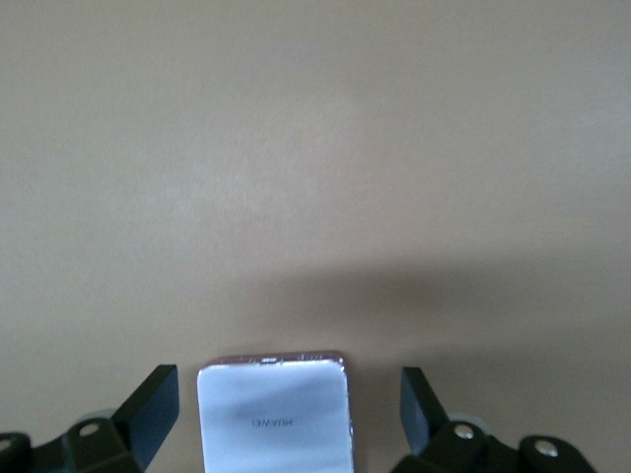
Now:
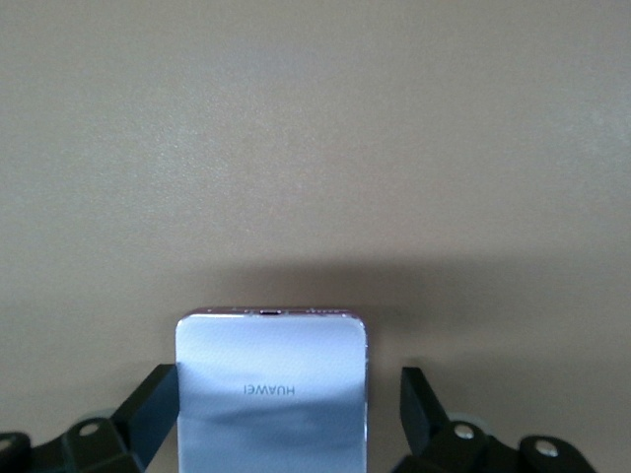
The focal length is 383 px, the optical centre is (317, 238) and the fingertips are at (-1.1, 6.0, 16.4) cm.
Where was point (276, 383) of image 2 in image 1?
[277, 417]
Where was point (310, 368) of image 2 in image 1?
[302, 404]
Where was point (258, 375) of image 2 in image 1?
[263, 412]
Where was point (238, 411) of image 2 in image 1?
[248, 440]
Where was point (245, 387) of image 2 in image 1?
[253, 421]
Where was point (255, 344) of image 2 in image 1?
[258, 387]
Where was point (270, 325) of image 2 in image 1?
[269, 372]
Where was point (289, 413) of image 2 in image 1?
[289, 440]
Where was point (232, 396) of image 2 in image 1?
[243, 429]
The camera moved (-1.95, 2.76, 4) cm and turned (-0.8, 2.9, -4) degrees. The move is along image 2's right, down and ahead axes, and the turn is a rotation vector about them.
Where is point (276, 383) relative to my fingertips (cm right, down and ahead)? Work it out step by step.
Match in image 1: (277, 417)
Lens distortion: small
Without the rotation = (277, 417) rotated by (0.8, -2.9, 4) degrees = (245, 408)
Shift in x = 245 - 276 = -31 px
Pixels from centre = 245 - 317 = -72 px
Depth = (focal length * move right - pixels from centre * move ahead) / shift = (383 * (-1.95) - (-72) * 4) / (-31) = (-746.85 - (-288)) / (-31) = -458.85 / (-31) = 14.8 cm
Right of the camera = (x - centre x) * depth / focal length = (276 - 317) * 14.8 / 383 = -1.6 cm
Down from the camera = (y - centre y) * depth / focal length = (383 - 238) * 14.8 / 383 = 5.6 cm
Offset = (right, down, depth) - fingertips = (-1.6, 5.6, 14.8) - (-1.1, 6.0, 16.4) = (-0.5, -0.4, -1.6) cm
If I closed now, would that point be between the fingertips? yes
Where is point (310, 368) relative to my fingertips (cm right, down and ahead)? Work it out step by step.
Match in image 1: (302, 404)
Lens distortion: small
Without the rotation = (302, 404) rotated by (0.8, -2.9, 4) degrees = (271, 396)
Shift in x = 271 - 310 = -39 px
Pixels from centre = 271 - 317 = -46 px
Depth = (focal length * move right - pixels from centre * move ahead) / shift = (383 * (-1.95) - (-46) * 4) / (-39) = (-746.85 - (-184)) / (-39) = -562.85 / (-39) = 14.4 cm
Right of the camera = (x - centre x) * depth / focal length = (310 - 317) * 14.4 / 383 = -0.3 cm
Down from the camera = (y - centre y) * depth / focal length = (368 - 238) * 14.4 / 383 = 4.9 cm
Offset = (right, down, depth) - fingertips = (-0.3, 4.9, 14.4) - (-1.1, 6.0, 16.4) = (0.8, -1.1, -2.0) cm
If I closed now, would that point be between the fingertips? maybe
